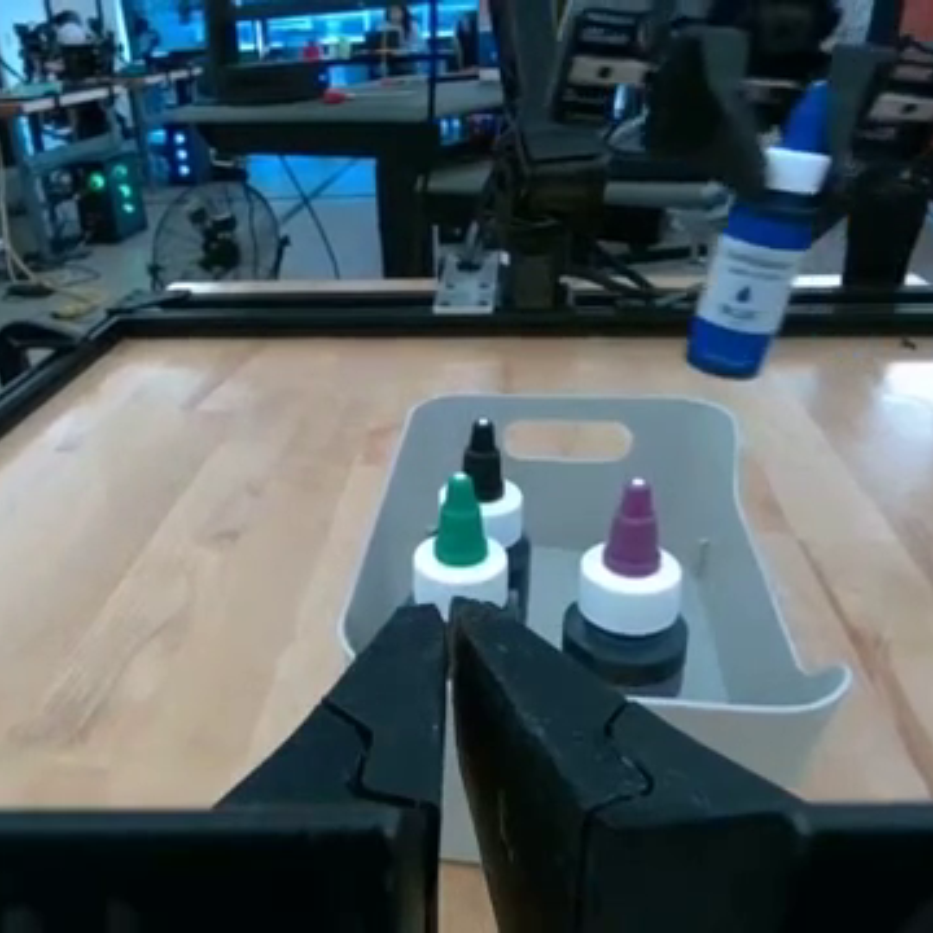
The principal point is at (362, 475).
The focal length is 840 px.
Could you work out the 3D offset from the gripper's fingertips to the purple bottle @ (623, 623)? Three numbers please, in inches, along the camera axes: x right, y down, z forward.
(2.5, 0.9, 4.9)
